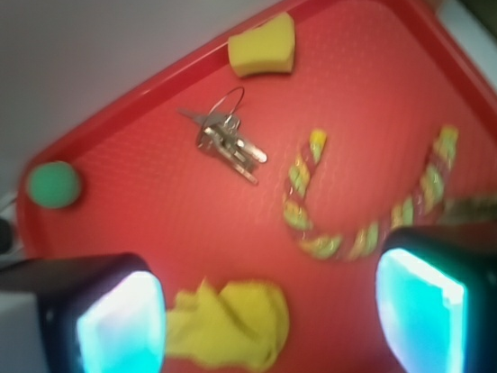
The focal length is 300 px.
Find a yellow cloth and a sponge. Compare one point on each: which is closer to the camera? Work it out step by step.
Yellow cloth: at (230, 323), depth ~ 18.2 cm
Sponge: at (263, 46), depth ~ 23.2 cm
Depths: 18.2 < 23.2
Closer: yellow cloth
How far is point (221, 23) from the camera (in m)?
0.249
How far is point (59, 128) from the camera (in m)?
0.258
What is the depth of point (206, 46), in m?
0.256
